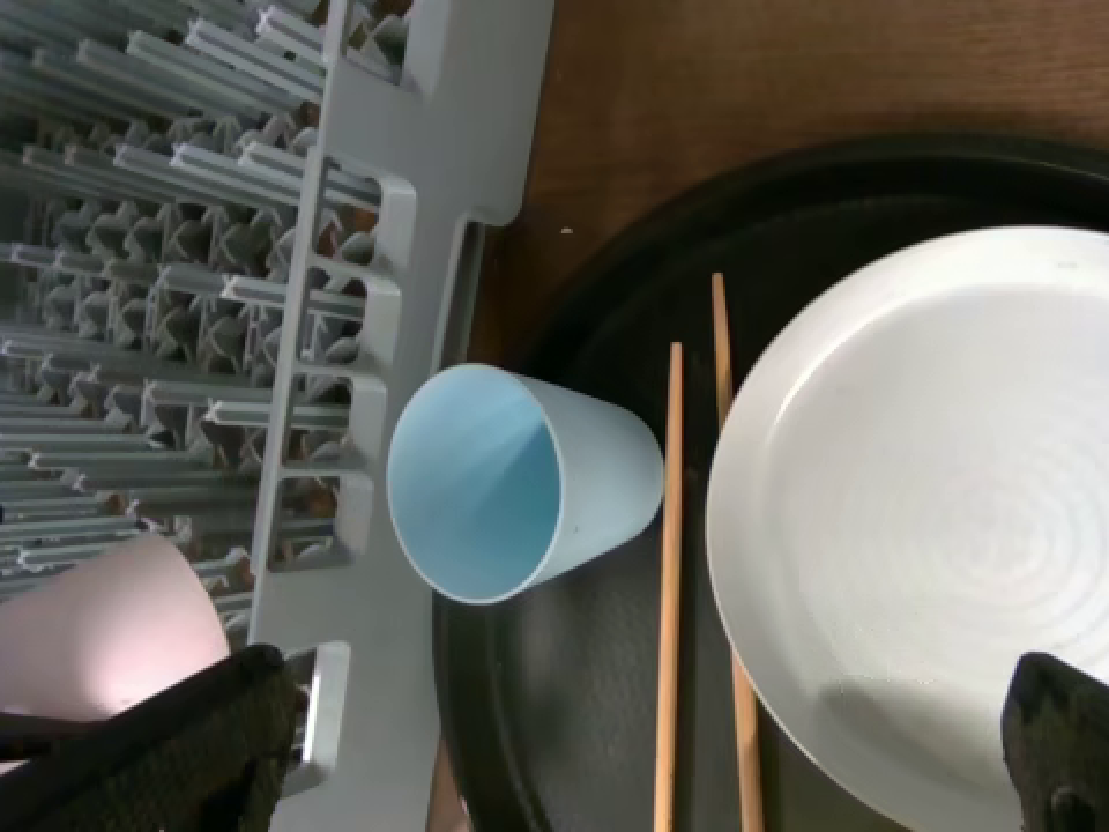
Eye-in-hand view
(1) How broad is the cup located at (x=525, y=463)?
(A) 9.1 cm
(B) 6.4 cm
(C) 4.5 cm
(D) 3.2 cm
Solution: (A)
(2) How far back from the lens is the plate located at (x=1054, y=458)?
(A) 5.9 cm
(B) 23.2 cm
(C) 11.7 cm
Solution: (B)
